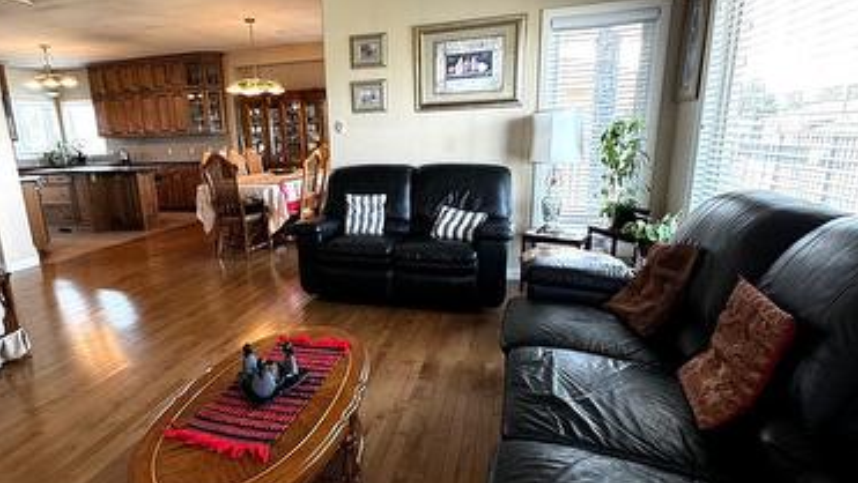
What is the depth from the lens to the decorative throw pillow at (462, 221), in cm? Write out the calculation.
Edges: (436, 213), (484, 222)
Physical size parallel to the image plane ≈ 34.8 cm
Apparent size = √((484 − 436)² + (222 − 213)²) = 49 px
Focal length ≈ 480 px
Distance from the camera = focal length × physical size / apparent size = 480 × 34.8 / 49 = 340.9 cm
